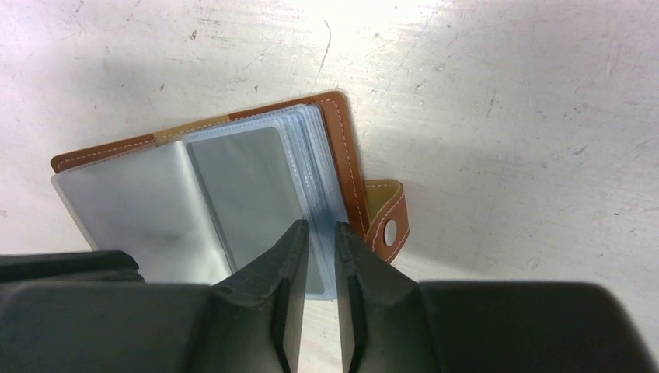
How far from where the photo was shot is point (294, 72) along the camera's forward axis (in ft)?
0.482

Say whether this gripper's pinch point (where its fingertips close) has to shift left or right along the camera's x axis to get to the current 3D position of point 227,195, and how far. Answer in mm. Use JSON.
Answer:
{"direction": "left", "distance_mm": 48}

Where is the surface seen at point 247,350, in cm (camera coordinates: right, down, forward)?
(-1.2, 2.4, 4.9)

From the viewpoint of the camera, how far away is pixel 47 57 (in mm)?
189

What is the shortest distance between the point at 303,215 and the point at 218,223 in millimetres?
55

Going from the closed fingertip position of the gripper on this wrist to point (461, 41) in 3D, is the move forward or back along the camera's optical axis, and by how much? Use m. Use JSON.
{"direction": "back", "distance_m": 0.027}

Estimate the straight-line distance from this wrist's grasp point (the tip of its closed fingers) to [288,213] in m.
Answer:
0.022

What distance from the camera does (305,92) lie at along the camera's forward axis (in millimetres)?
149

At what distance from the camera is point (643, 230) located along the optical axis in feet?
0.414

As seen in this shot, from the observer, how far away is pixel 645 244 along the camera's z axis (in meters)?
0.128

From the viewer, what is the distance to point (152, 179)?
17.5cm

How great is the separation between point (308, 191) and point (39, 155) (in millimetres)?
199

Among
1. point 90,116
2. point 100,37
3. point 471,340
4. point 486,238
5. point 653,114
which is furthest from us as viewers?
point 90,116

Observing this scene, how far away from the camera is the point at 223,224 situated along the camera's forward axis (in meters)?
0.183

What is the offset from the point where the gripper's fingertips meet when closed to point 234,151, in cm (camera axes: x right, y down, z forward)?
(-4.1, -3.5, 1.2)

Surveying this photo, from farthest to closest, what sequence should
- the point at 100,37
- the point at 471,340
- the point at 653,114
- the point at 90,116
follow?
the point at 90,116, the point at 100,37, the point at 653,114, the point at 471,340

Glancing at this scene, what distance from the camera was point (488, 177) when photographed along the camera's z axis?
0.137 metres

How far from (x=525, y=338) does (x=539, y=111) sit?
118 millimetres

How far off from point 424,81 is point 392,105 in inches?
0.61

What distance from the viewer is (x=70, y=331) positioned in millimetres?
30

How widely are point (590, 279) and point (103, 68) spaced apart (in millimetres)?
255

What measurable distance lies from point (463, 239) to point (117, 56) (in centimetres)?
19.4

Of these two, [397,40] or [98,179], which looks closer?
[397,40]

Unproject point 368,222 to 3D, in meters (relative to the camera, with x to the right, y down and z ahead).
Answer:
(0.019, 0.017, 0.153)

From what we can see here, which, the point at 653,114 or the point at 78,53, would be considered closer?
the point at 653,114

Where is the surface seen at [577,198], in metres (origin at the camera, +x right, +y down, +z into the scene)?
(0.097, 0.005, 0.129)

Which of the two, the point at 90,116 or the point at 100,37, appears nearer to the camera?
the point at 100,37
